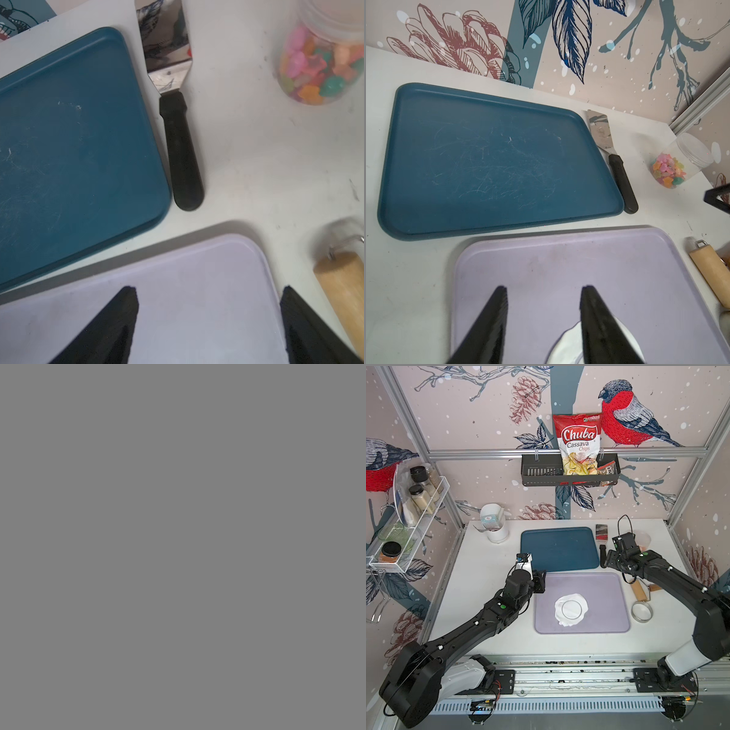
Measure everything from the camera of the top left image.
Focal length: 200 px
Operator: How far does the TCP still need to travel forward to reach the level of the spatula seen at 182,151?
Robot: 15.1 cm
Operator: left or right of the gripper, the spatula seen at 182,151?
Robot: Left
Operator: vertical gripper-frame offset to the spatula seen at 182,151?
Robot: Up 1.4 cm
